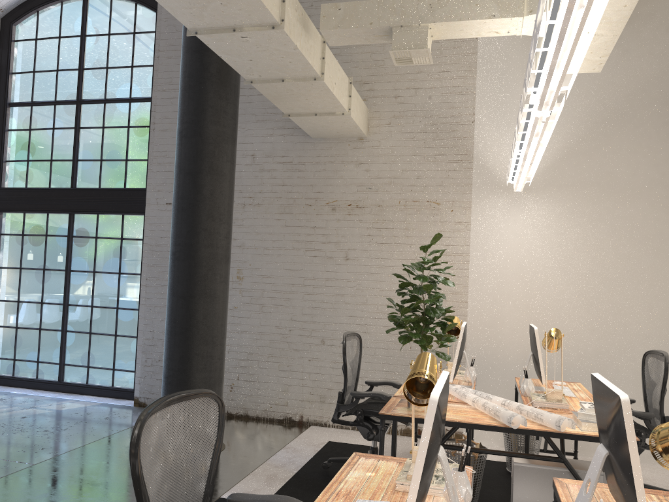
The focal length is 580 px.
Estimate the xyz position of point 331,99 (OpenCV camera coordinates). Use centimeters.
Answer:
(-2, -133, 481)

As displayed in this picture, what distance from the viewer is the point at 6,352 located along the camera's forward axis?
738cm

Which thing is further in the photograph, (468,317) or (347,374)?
(468,317)

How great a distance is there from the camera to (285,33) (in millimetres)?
3566

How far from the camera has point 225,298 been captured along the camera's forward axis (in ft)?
16.5

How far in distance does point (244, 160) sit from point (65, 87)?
2857 millimetres

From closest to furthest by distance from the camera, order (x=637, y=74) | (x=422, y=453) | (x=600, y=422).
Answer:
(x=422, y=453), (x=600, y=422), (x=637, y=74)

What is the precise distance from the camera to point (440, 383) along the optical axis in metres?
1.70

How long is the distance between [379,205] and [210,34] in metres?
2.79

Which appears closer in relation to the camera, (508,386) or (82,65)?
(508,386)

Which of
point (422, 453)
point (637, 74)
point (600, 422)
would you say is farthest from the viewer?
point (637, 74)

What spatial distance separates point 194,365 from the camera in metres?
4.83

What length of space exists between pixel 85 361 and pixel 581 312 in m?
5.65

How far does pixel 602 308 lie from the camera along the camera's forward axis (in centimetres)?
535

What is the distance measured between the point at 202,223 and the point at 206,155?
23.0 inches

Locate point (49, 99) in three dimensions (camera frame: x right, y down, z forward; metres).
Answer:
(-3.63, -2.05, 7.40)

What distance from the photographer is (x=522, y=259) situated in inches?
219

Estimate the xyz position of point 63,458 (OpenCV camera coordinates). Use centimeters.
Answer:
(-215, 157, 459)

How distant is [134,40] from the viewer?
280 inches

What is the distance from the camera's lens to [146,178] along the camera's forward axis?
6931 mm

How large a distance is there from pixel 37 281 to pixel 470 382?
18.3 ft

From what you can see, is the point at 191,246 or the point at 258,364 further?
the point at 258,364

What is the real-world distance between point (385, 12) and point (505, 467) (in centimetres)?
370
